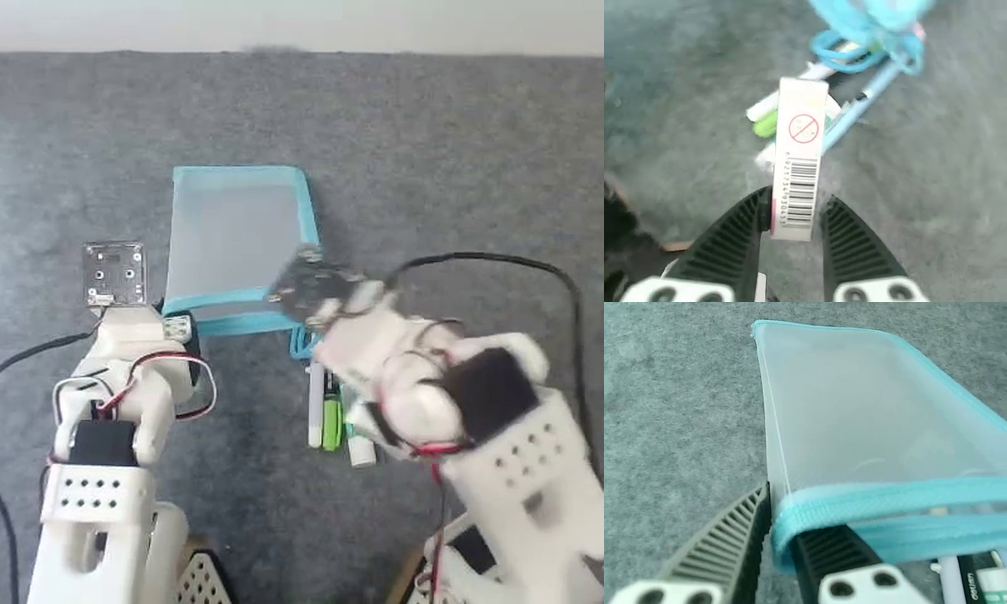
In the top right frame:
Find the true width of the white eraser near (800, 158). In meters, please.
0.017 m
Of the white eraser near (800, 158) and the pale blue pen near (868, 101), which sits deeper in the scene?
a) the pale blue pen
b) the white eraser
a) the pale blue pen
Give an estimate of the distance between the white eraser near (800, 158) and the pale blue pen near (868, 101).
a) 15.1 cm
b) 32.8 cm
a) 15.1 cm
